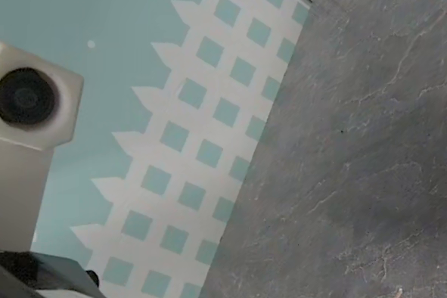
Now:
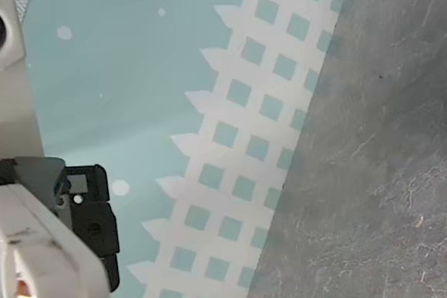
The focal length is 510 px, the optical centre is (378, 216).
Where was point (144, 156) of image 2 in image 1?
[61, 200]
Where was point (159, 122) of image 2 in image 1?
[79, 164]
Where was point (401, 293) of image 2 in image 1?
out of view
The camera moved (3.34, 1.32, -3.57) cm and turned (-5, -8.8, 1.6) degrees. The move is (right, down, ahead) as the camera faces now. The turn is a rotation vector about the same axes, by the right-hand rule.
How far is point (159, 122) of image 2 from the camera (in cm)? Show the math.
In image 1: (79, 164)
Lens distortion: small, but non-square pixels can throw off triangulation
Estimated depth ≈ 70.5 cm
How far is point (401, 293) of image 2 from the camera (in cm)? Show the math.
In image 1: out of view, so can't triangulate
Estimated depth ≈ 34.2 cm
